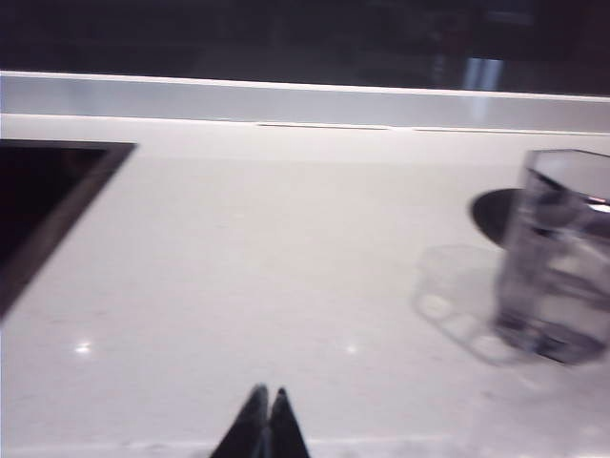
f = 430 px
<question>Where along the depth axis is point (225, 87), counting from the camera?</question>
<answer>60.7 cm.</answer>
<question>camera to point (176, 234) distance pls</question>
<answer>35.0 cm.</answer>
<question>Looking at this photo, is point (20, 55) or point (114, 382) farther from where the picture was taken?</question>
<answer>Point (20, 55).</answer>
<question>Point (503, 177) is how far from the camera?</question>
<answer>49.9 cm.</answer>
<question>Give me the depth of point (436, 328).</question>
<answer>26.8 cm.</answer>
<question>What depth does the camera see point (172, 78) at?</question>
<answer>60.9 cm.</answer>
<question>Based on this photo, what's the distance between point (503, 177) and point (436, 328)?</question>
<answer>29.7 cm.</answer>
